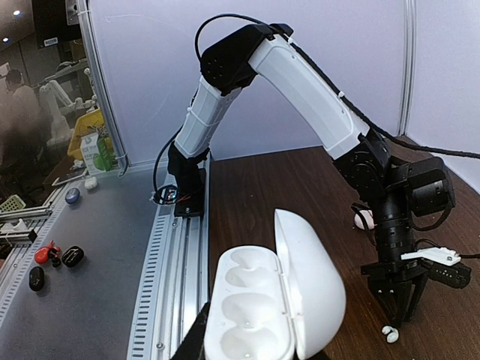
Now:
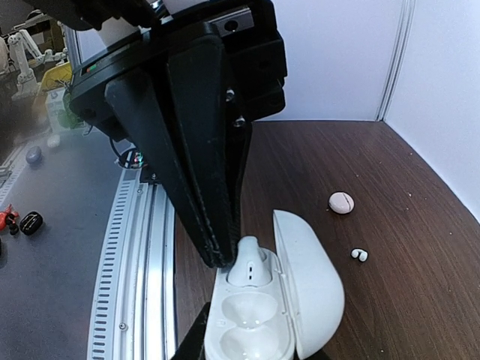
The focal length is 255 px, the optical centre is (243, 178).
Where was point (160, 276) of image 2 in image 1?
[196, 299]
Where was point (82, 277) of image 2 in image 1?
[122, 303]
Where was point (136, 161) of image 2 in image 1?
[170, 198]
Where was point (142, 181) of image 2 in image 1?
[176, 215]
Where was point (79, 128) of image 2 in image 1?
[114, 170]
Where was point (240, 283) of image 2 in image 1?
moved
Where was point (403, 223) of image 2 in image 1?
[430, 232]
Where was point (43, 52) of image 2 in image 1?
[74, 101]
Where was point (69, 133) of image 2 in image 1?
[105, 175]
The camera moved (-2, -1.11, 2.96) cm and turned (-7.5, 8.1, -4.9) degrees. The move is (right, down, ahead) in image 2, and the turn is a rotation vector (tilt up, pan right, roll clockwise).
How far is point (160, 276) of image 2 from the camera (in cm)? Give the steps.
In image 1: (196, 299)
Lens distortion: too large to triangulate
Depth by eye ≈ 35.3 cm
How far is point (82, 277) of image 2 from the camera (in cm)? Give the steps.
In image 1: (122, 303)
Lens distortion: too large to triangulate
Depth by eye ≈ 33.1 cm
